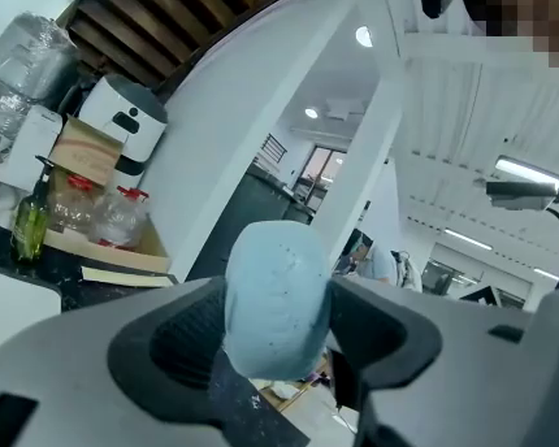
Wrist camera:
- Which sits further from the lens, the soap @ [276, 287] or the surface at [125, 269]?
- The surface at [125, 269].
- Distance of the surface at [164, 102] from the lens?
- 5.7 feet.
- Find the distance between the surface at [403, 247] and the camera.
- 17.2 feet.
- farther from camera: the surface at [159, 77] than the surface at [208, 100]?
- Yes.
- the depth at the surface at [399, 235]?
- 17.6 feet.
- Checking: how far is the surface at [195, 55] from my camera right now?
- 4.3 feet.
